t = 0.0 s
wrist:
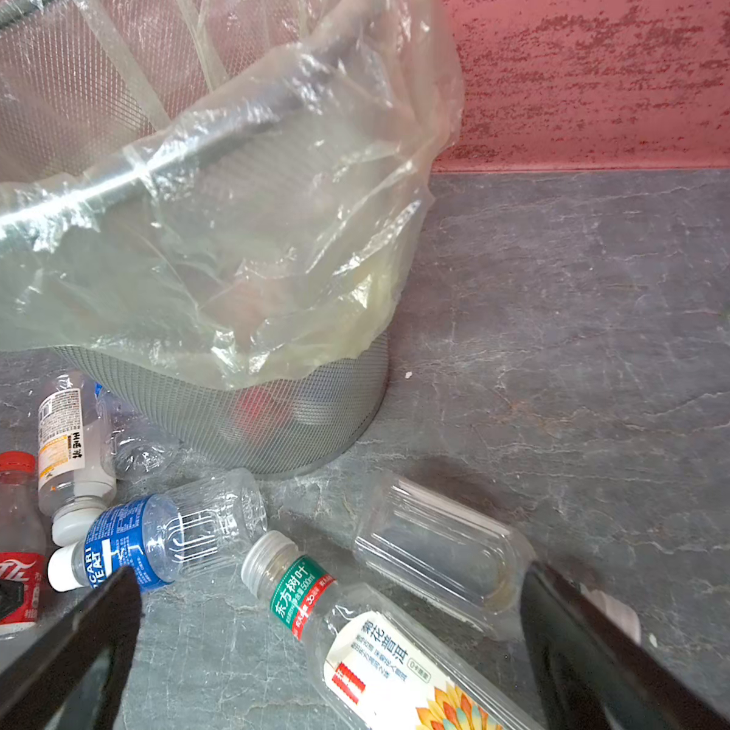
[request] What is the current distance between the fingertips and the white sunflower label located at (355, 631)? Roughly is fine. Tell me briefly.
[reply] Close to 177 mm.
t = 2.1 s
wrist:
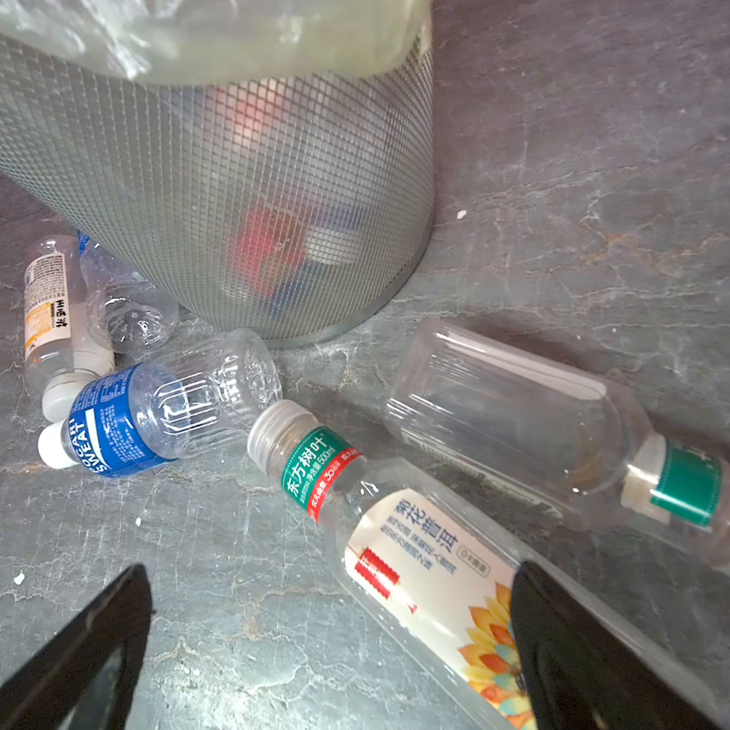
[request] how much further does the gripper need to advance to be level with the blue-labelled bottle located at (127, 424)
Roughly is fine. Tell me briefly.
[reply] About 135 mm.
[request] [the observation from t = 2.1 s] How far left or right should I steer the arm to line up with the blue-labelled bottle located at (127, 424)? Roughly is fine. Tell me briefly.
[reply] 113 mm left, roughly.
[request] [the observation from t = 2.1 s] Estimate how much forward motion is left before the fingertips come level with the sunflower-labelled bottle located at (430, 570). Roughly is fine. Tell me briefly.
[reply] 47 mm or so.
